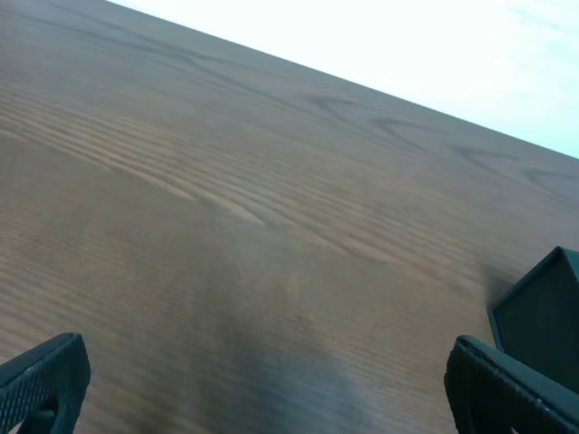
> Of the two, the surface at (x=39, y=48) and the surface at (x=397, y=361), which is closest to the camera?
the surface at (x=397, y=361)
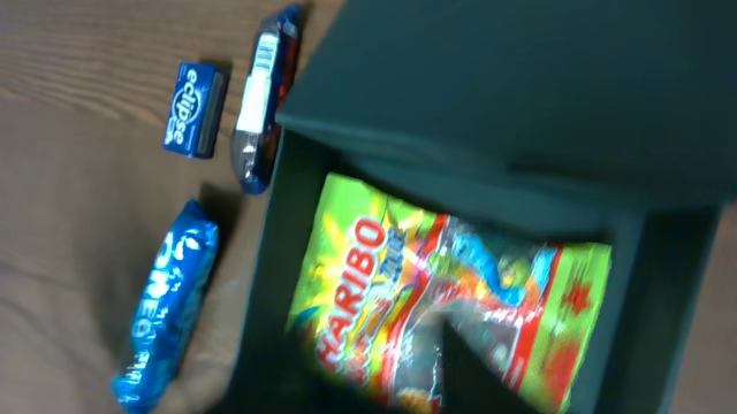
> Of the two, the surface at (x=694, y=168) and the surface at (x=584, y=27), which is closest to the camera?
the surface at (x=694, y=168)
